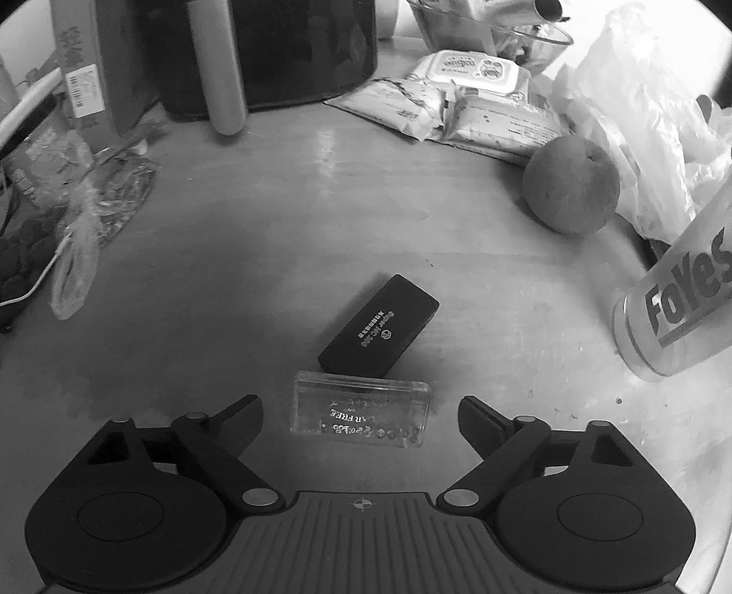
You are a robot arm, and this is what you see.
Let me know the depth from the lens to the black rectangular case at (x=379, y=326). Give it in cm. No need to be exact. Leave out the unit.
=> 18
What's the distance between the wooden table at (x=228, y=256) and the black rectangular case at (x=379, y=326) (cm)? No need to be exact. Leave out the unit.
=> 12
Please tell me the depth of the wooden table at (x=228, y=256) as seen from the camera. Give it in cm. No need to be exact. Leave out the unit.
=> 22
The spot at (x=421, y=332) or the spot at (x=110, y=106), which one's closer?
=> spot at (x=421, y=332)
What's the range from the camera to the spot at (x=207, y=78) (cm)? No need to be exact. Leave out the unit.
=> 20
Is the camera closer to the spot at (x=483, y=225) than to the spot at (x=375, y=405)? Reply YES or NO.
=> NO.
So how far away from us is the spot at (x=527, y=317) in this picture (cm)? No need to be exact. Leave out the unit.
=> 20
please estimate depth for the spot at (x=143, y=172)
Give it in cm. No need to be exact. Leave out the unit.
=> 26
